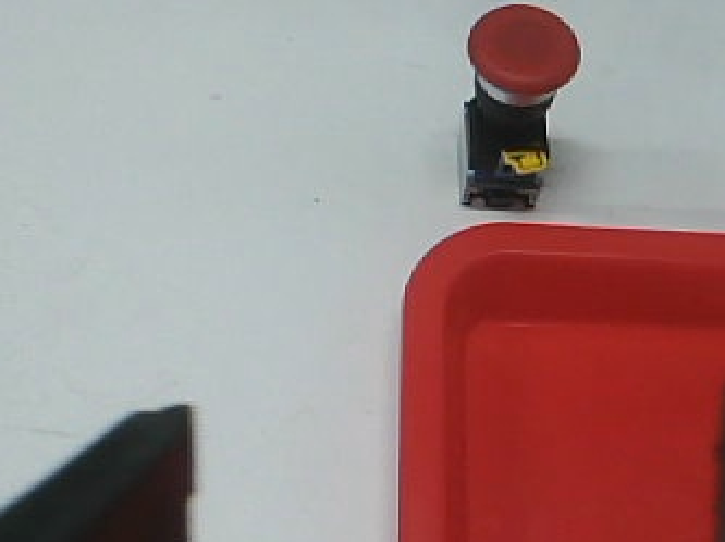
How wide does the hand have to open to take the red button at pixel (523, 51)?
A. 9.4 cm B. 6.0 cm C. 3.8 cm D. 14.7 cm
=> C.
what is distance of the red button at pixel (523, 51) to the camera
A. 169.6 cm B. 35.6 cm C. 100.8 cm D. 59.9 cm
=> B.
